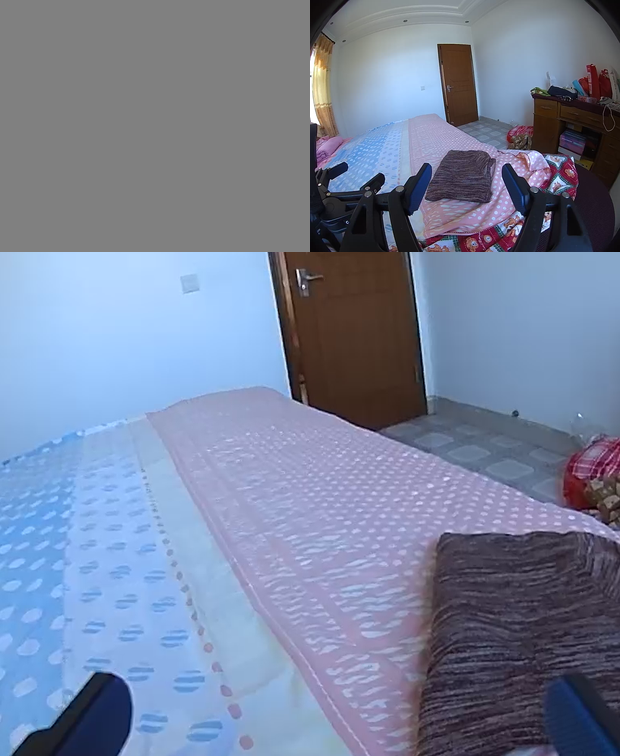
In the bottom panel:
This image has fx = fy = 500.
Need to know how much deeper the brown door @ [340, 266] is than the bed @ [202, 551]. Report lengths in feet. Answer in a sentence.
The camera's distance to the brown door @ [340, 266] is greater than its distance to the bed @ [202, 551] by 6.3 feet.
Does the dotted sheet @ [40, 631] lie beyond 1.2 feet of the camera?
yes
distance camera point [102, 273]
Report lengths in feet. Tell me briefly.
Point [102, 273] appears at a camera distance of 7.0 feet.
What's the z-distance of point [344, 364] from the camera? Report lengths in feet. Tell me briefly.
The picture puts point [344, 364] at a depth of 9.1 feet.
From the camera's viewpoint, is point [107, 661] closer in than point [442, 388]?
yes
